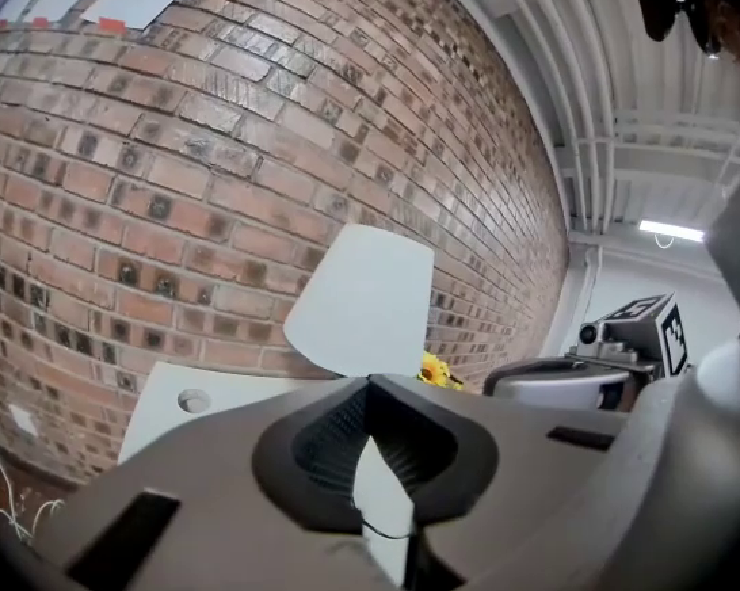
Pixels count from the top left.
The camera is separated from point column 545, row 213 by 119.3 centimetres.
The camera sees the lamp at column 363, row 301 at a depth of 22.4 centimetres.
In terms of distance to the camera, between point column 545, row 186 and point column 412, row 359 the larger belongs to point column 545, row 186.
Along the camera's viewing axis, point column 556, row 274 is 194.3 centimetres out.
The image puts point column 323, row 330 at a depth of 22.3 centimetres.
The camera is separated from point column 494, row 143 by 62.4 centimetres.
In the real scene, the lamp at column 363, row 301 and point column 426, row 170 are separated by 46.2 centimetres, point to point.
Straight-line distance, point column 556, row 274 to point column 545, row 186: 137.0 centimetres.
